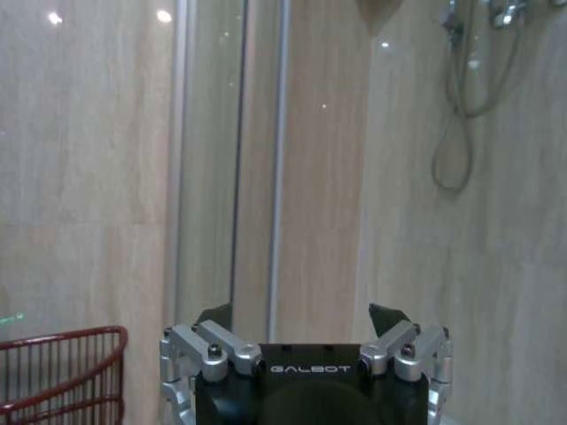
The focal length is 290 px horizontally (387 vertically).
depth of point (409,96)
1145 mm
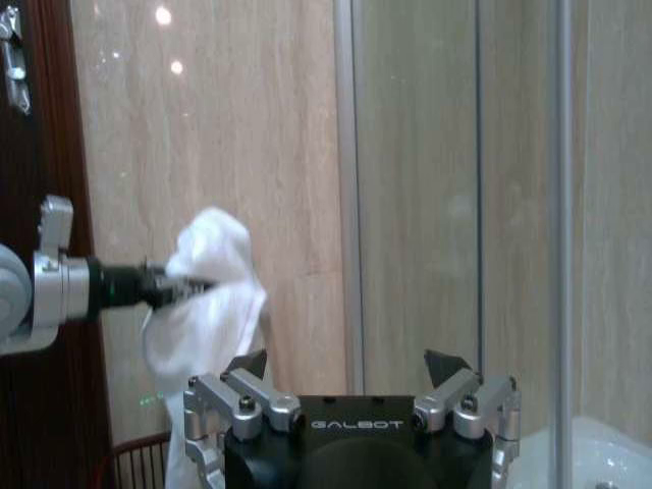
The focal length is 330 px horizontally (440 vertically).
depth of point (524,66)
383 mm
